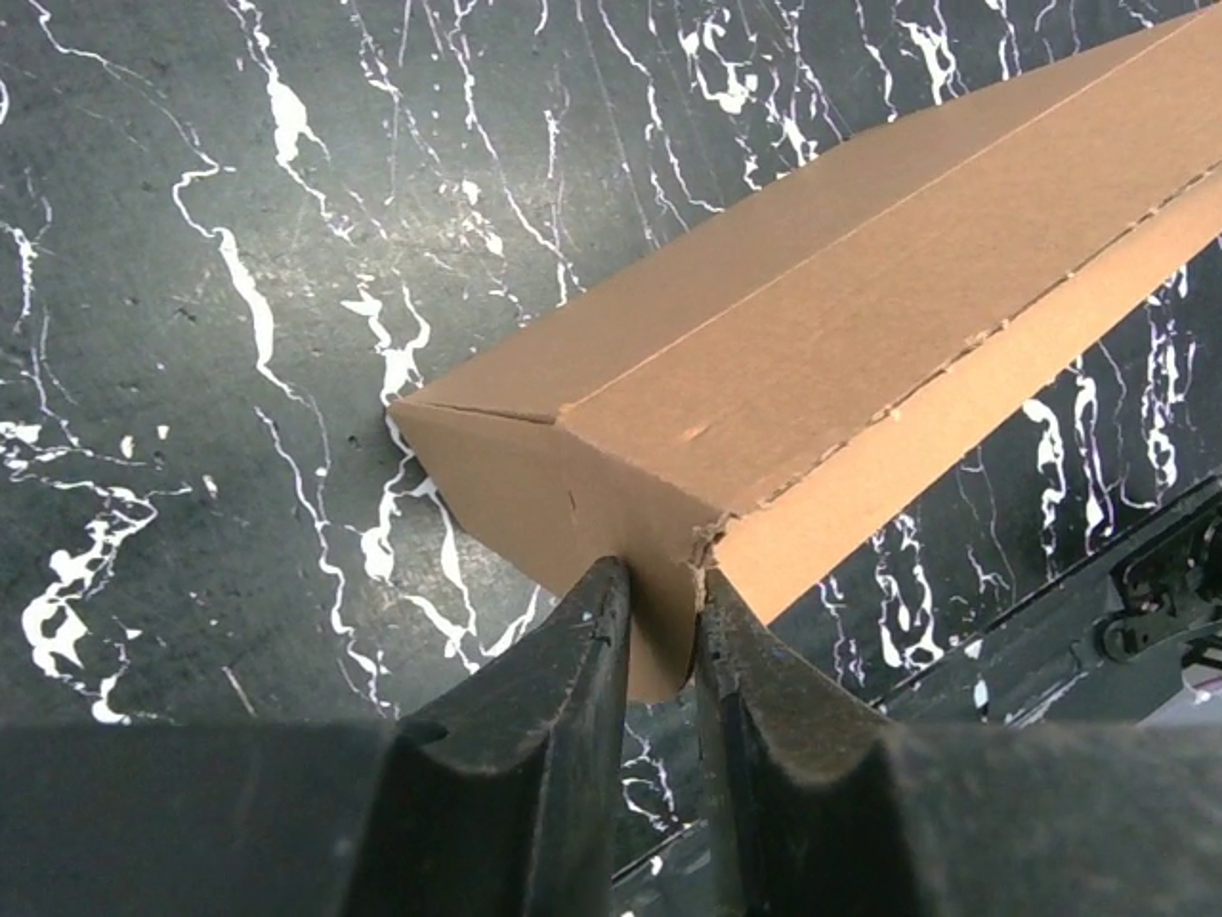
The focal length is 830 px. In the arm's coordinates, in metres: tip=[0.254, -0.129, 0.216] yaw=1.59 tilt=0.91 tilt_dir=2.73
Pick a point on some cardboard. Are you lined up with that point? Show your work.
Cardboard: pixel (716, 419)
Where the gripper would land if lowered straight down: (541, 521)
Offset right in the picture ≈ 0.009 m
Offset up in the picture ≈ 0.027 m
Picture right, in the arm's axes = (cos(yaw), sin(yaw)) = (cos(1.59), sin(1.59)) = (-0.019, 1.000)
Picture up, in the arm's axes = (-sin(yaw), cos(yaw)) = (-1.000, -0.019)
Move = offset right × picture right + offset up × picture up = 0.009 × (-0.019, 1.000) + 0.027 × (-1.000, -0.019) = (-0.027, 0.008) m
Goal = tip + move = (0.254, -0.129) + (-0.027, 0.008) = (0.227, -0.121) m
Length of the move = √((-0.027)² + 0.008²) = 0.028 m
Lined up (within 0.02 m)? 0.028 ≥ 0.02, so no
